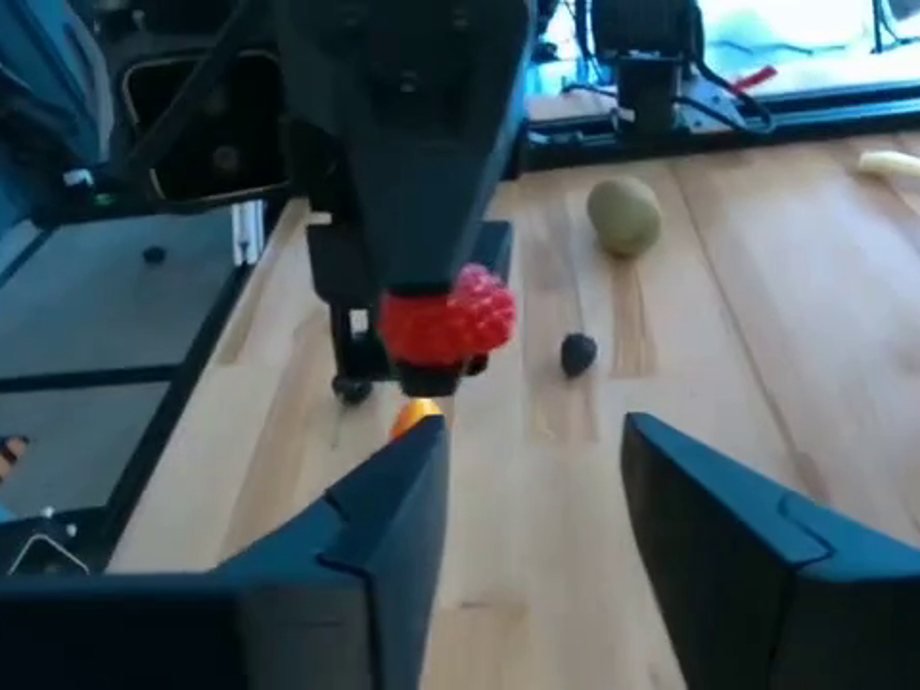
- the brownish-green kiwi-like fruit width across: 5.0 centimeters
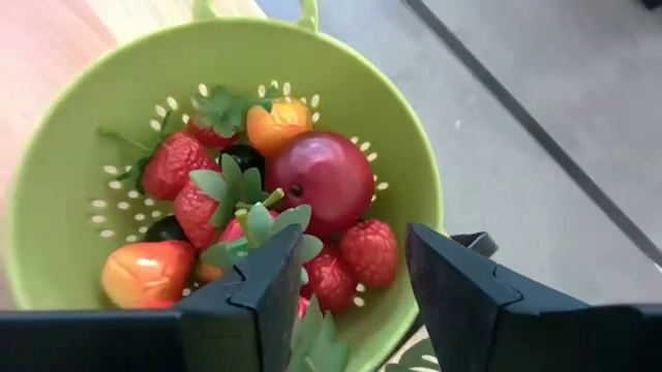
- the berry at (368,242) width across: 2.2 centimeters
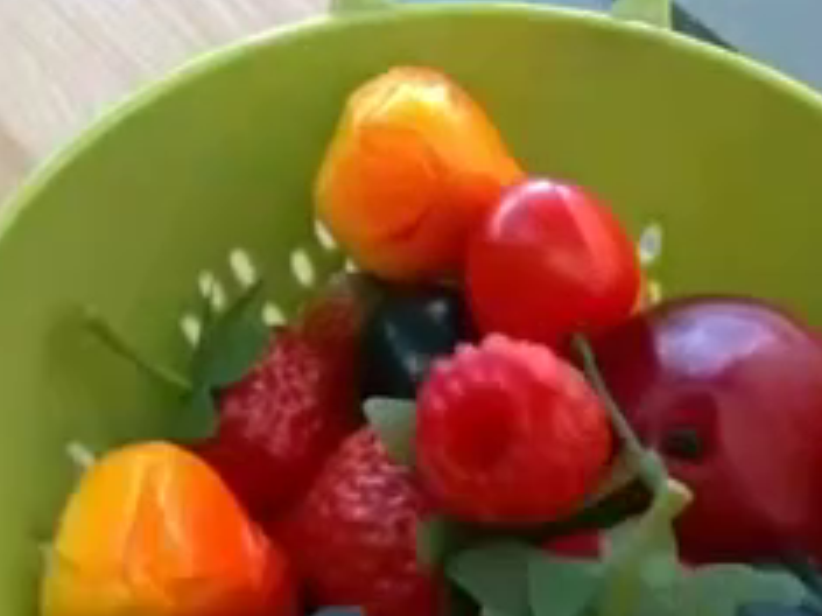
- the red raspberry-like fruit at (515,432) width across: 2.3 centimeters
